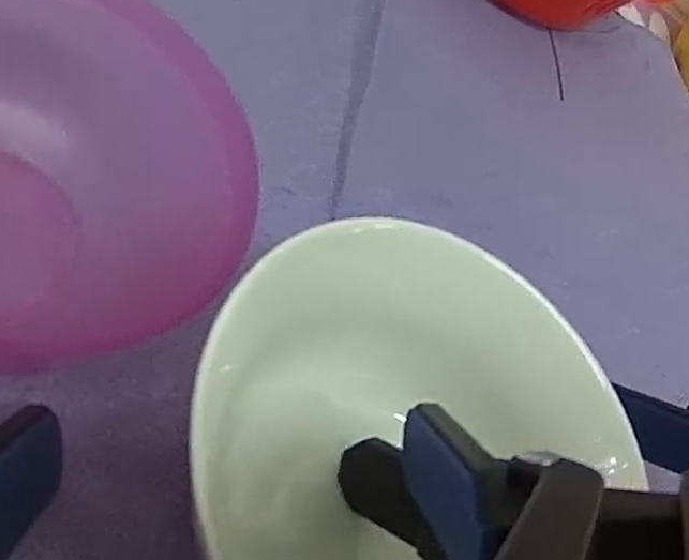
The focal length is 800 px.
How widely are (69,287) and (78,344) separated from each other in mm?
55

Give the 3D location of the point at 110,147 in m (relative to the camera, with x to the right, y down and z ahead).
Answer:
(-0.056, -0.032, 0.184)

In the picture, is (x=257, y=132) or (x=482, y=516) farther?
(x=257, y=132)

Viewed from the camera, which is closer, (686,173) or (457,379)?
(457,379)

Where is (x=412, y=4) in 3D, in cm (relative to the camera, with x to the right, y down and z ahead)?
(3.1, -12.1, 33.8)

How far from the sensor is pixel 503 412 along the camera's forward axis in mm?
189

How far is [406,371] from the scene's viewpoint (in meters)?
0.188

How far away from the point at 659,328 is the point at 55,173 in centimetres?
24.4

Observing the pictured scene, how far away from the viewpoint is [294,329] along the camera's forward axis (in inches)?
6.42

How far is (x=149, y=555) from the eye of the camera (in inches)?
6.15

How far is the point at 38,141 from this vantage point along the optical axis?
18.7 centimetres

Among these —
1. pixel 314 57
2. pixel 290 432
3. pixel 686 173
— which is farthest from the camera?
pixel 686 173

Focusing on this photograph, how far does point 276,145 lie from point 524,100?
0.155 meters

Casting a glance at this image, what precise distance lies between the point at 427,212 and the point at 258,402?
0.117 metres

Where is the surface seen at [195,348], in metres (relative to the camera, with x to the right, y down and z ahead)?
(-0.035, 0.017, 0.188)

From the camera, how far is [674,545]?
8.8cm

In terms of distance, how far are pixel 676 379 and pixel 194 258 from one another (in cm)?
22.7

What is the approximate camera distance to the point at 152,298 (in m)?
0.150

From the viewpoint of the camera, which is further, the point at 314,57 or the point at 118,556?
the point at 314,57

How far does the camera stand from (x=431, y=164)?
28.1 centimetres

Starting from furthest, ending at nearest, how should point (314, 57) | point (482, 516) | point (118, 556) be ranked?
point (314, 57) > point (118, 556) > point (482, 516)

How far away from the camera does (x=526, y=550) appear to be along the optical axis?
0.081 metres

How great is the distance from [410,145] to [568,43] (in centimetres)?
19.2
